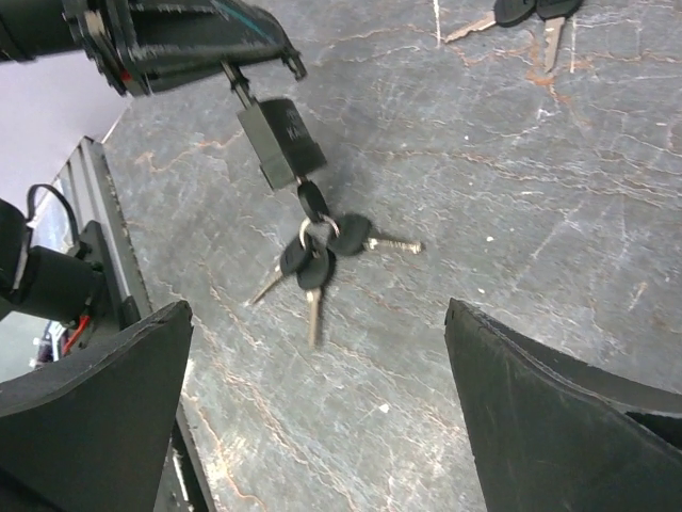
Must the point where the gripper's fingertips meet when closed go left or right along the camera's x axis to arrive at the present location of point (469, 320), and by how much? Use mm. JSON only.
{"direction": "right", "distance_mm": 42}

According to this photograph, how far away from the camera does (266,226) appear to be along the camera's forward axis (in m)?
0.329

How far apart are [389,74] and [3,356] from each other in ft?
1.832

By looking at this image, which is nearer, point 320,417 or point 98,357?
point 98,357

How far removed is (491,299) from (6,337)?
0.604 metres

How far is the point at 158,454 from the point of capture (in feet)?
0.380

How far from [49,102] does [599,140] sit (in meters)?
0.660

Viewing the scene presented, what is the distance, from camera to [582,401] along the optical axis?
7.3 centimetres

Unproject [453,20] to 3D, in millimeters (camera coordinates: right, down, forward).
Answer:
(70, -147, 290)

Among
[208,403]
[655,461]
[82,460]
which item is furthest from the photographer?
[208,403]

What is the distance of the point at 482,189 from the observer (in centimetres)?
23.7

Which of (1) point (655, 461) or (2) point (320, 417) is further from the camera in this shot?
(2) point (320, 417)

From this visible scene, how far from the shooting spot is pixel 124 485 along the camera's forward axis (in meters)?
0.096

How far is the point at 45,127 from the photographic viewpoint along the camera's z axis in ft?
2.021

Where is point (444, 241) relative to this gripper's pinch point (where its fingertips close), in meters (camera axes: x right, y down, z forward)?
(0.061, -0.025, 0.089)

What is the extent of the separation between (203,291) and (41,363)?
0.257 meters

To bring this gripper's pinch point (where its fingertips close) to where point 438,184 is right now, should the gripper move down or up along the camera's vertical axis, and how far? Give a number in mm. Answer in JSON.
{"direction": "up", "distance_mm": 57}

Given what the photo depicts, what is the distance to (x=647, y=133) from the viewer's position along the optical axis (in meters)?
0.199

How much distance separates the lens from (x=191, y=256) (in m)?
0.373

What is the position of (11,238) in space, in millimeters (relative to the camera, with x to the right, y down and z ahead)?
(-267, -14, 359)

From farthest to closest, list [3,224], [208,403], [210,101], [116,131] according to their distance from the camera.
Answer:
[116,131]
[210,101]
[3,224]
[208,403]

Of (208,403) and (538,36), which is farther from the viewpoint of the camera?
(208,403)

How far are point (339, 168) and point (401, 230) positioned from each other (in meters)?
0.073

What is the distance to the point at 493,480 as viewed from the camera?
10.9 centimetres

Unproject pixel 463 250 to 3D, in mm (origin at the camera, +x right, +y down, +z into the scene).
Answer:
(60, -3, 231)

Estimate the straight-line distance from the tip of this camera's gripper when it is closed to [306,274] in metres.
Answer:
0.134

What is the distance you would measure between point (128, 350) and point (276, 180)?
171 mm
